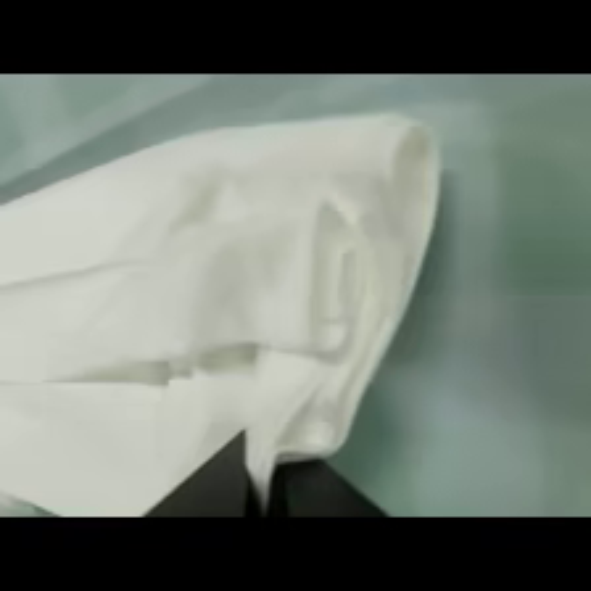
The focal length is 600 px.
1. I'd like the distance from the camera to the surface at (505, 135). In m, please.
0.13 m
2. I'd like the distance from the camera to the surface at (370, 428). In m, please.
0.19 m
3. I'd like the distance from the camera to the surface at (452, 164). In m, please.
0.14 m
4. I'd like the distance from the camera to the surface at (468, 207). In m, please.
0.14 m
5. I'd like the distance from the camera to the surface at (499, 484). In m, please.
0.16 m
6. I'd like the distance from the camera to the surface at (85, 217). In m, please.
0.23 m
